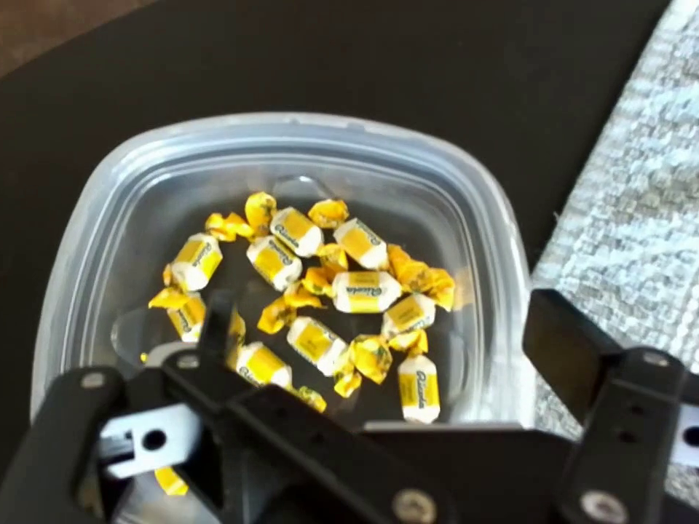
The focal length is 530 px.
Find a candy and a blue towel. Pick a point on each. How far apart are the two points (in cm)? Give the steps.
Candy: at (365, 293), depth ≈ 22.0 cm
Blue towel: at (646, 247), depth ≈ 21.1 cm
Gap in the image plane ≈ 11.1 cm
Depth gap = 22.0 - 21.1 = 0.9 cm
Straight-line distance = √(gap in the image plane² + depth gap²) = √(11.1² + 0.9²) = 11.1 cm
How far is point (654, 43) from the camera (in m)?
0.23
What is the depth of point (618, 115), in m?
0.22
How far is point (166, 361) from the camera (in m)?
0.12
